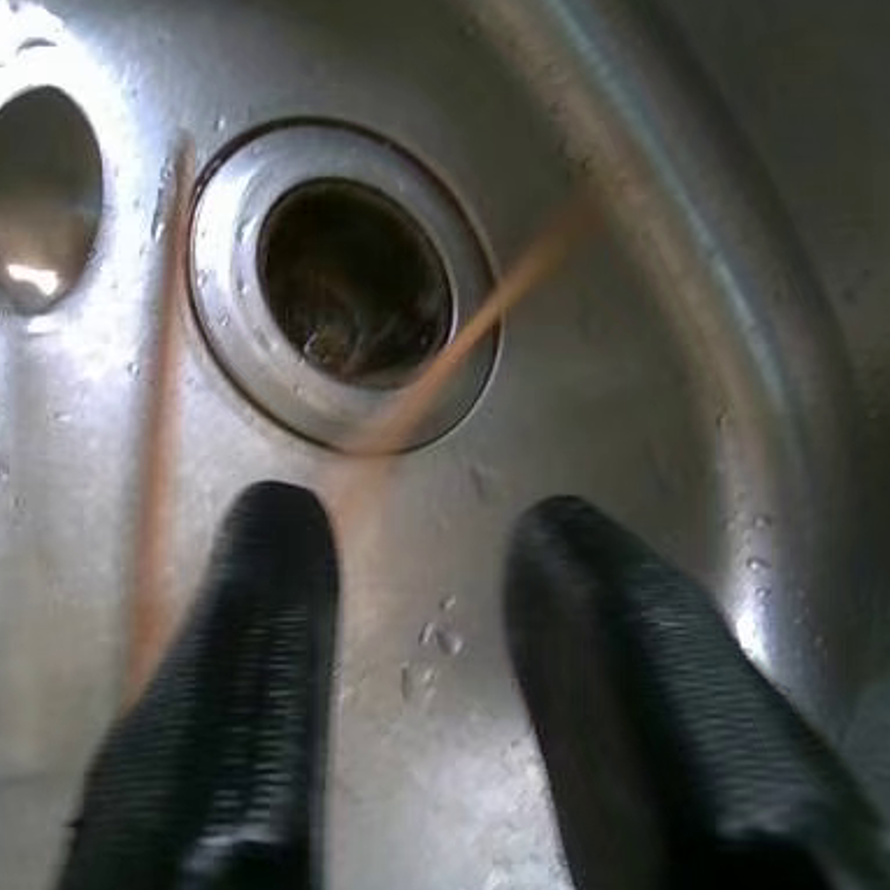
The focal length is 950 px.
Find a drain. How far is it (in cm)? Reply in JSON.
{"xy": [335, 268], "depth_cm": 26.7}
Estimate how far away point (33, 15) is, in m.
0.23
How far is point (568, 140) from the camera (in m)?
0.30
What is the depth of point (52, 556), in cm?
21.0
